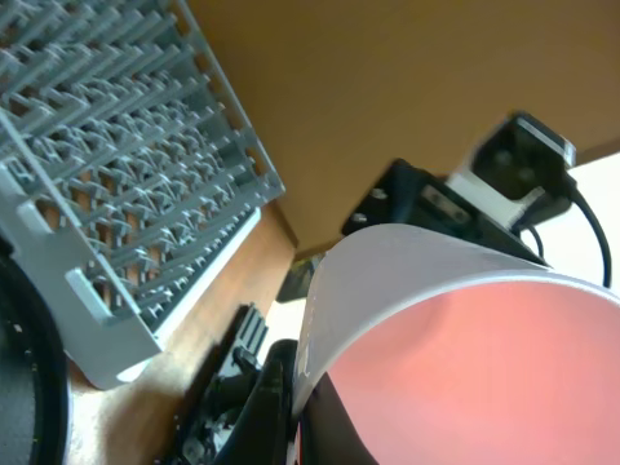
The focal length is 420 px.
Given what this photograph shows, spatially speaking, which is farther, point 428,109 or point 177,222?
point 428,109

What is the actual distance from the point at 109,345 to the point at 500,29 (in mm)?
782

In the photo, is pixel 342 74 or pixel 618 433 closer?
pixel 618 433

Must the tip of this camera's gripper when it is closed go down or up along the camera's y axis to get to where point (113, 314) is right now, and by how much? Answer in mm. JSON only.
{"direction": "down", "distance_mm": 45}

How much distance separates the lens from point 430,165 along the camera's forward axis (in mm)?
865

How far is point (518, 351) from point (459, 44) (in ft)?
2.479

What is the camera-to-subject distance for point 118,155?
0.547 metres

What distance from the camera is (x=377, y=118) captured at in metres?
0.832

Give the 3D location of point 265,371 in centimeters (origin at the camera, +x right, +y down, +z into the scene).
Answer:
(-0.9, 2.8, 8.6)

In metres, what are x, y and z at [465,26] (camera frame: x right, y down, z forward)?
(0.274, -0.363, 0.743)

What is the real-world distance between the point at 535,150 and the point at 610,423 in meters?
0.183

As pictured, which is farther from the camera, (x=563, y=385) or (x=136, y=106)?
(x=136, y=106)

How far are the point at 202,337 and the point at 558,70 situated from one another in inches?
29.99

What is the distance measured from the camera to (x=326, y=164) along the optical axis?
0.896m

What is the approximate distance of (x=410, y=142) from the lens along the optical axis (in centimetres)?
84.9

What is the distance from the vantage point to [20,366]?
36.6 cm

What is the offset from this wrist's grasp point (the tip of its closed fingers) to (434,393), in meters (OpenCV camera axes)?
(0.047, 0.022, 0.050)

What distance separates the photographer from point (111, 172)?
0.535m

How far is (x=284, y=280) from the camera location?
919 mm

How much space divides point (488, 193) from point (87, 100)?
523 mm

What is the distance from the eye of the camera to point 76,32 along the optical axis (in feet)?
1.809

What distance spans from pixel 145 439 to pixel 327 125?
632 millimetres

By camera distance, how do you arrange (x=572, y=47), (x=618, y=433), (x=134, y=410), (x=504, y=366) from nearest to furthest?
(x=618, y=433) < (x=504, y=366) < (x=134, y=410) < (x=572, y=47)

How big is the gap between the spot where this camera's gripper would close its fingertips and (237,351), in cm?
54.3

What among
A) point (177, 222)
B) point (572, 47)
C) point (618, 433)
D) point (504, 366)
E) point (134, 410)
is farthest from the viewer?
point (572, 47)

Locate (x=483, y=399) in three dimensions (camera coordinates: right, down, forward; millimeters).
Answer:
(57, 55, 139)

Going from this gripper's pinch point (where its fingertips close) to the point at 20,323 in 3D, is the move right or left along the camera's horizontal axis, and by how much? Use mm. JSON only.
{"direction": "left", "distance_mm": 264}
